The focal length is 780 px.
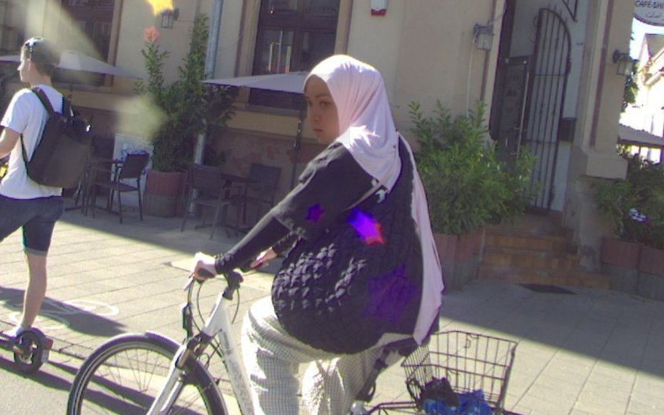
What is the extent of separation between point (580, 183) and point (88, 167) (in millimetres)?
7942

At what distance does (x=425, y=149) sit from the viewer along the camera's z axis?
2.53 meters

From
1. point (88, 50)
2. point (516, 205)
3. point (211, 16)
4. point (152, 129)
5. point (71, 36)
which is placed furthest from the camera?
point (71, 36)

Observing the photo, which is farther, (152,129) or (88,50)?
(88,50)

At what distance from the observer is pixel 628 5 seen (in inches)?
429

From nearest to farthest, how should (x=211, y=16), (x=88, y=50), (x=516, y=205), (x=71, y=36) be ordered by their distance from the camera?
(x=516, y=205)
(x=211, y=16)
(x=88, y=50)
(x=71, y=36)

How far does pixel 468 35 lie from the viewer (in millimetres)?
9916

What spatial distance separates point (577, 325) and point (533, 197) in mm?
3710

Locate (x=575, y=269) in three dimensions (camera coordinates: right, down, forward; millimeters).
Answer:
(3095, 731, 10756)

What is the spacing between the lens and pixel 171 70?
11720mm

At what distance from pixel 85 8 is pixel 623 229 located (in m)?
9.80

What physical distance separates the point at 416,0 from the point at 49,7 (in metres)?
6.66

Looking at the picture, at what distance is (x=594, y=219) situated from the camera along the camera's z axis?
35.7ft

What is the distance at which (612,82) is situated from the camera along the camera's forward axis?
11.0m

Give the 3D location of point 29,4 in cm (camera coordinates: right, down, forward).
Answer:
(-537, -347, 1310)

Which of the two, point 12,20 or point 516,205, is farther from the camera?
point 12,20

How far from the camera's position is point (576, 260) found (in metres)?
10.7

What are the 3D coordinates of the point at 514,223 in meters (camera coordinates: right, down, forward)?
(2.13, 0.15, 9.75)

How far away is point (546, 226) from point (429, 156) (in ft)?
29.7

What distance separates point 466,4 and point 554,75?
2187 millimetres

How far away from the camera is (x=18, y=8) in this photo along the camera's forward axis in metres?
13.2

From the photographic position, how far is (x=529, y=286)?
995 cm

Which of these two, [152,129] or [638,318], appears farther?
[152,129]
